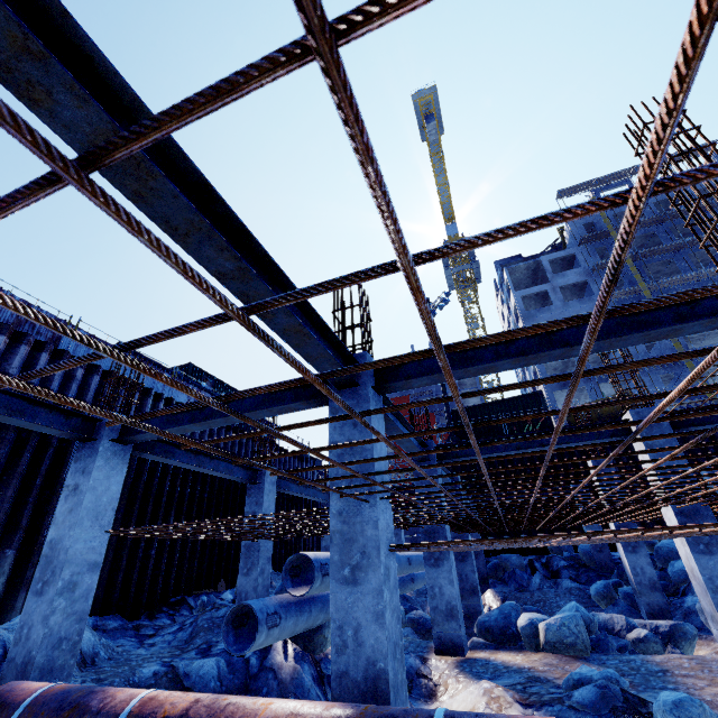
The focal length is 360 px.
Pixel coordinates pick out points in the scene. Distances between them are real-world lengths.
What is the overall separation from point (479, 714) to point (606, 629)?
8686 millimetres

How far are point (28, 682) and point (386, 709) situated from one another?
3.98 m

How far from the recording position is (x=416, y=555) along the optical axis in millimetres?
13258

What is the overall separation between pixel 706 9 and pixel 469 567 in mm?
14073

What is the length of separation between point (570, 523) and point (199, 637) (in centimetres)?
1024

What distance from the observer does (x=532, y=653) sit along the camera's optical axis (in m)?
7.03

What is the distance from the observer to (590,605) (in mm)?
12039

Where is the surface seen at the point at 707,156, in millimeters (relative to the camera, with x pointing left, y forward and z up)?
(-4673, 4816, 2717)

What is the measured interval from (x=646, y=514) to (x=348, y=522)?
8.87 metres

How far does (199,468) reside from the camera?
854cm

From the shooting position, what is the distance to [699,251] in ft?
120

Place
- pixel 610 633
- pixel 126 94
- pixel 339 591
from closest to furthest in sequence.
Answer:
pixel 126 94 < pixel 339 591 < pixel 610 633

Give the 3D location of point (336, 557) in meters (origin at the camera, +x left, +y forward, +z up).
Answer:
(0.26, 4.05, -2.24)

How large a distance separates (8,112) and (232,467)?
10229mm

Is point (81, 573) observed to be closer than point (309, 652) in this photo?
Yes

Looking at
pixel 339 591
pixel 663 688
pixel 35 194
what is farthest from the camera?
pixel 663 688

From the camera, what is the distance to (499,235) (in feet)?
2.61

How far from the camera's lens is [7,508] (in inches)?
336

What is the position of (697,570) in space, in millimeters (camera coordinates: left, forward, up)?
(-6179, 6559, -3863)

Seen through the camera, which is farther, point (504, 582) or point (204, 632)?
point (504, 582)

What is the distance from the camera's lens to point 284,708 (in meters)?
2.79

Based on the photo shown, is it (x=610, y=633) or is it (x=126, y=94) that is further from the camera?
(x=610, y=633)

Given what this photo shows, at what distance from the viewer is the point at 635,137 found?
555cm
